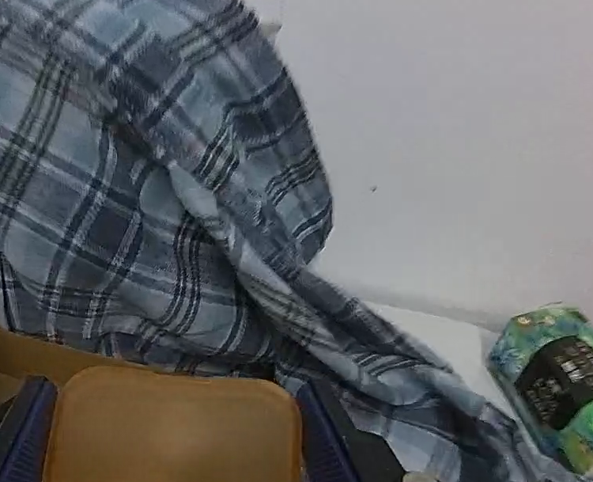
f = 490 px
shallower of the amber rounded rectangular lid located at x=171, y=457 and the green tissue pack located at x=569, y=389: the amber rounded rectangular lid
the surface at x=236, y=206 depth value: 21.6 cm
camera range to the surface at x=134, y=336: 24.8 cm
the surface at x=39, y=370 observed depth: 24.1 cm
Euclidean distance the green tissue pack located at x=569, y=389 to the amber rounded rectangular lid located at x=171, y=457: 29.8 cm
